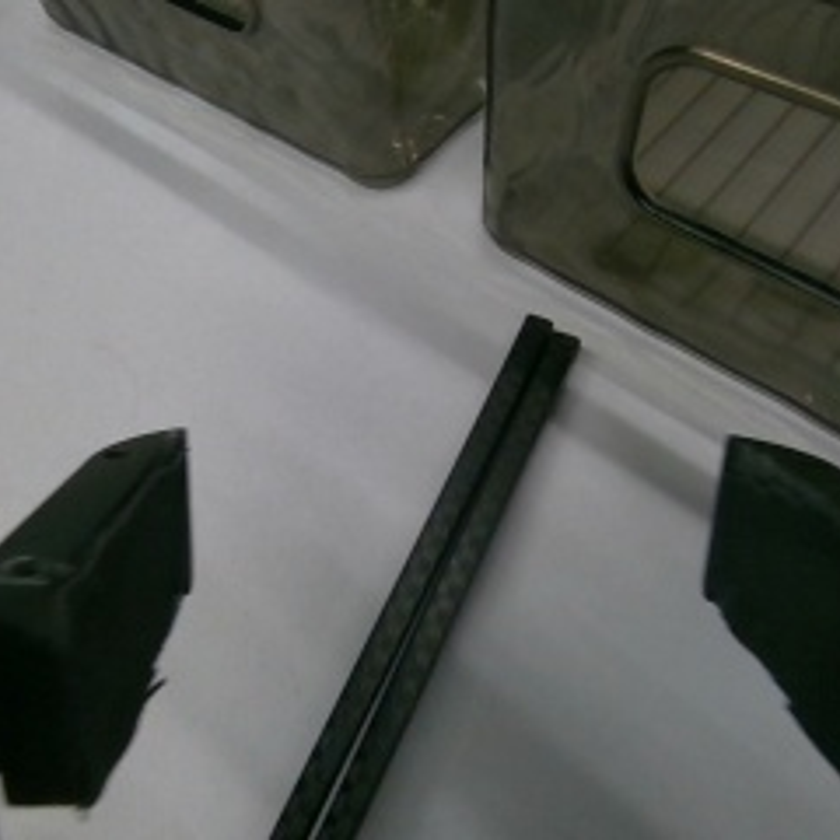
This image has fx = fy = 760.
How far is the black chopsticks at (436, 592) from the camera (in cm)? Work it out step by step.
Real size ≈ 1.2 cm
Endpoints: (401, 575), (461, 605)
Apparent size = √((461 - 401)² + (605 - 575)²) = 67 px
Depth = focal length · real size / apparent size = 760 · 1.2 / 67 = 13.6 cm
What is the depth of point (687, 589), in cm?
13.2
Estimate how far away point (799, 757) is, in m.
0.118
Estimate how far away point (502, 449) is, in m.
0.146
